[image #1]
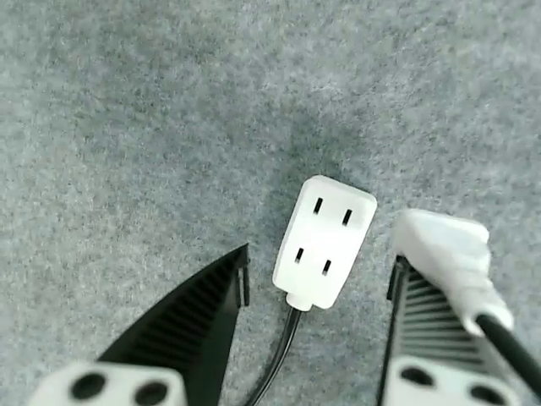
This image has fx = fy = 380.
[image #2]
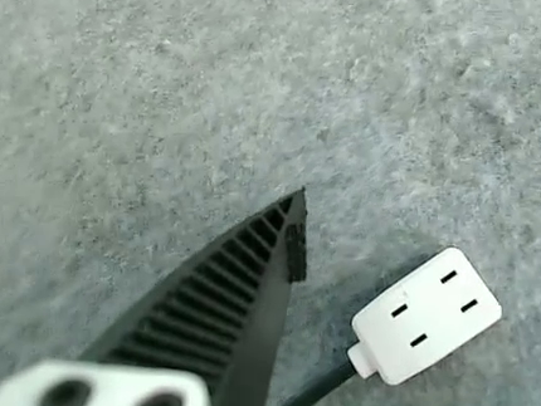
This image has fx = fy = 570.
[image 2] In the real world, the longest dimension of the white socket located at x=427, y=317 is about 55 mm.
